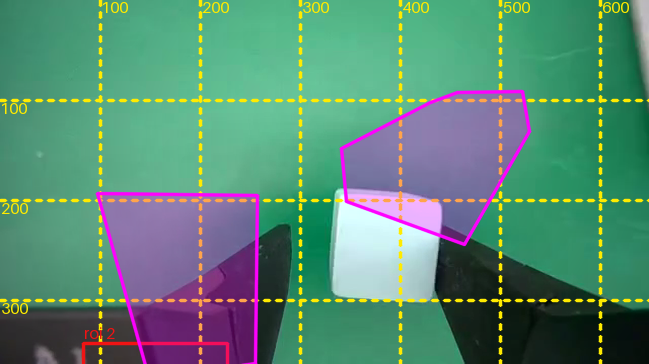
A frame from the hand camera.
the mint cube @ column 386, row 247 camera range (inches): 3.8
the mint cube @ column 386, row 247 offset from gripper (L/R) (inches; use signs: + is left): -0.3
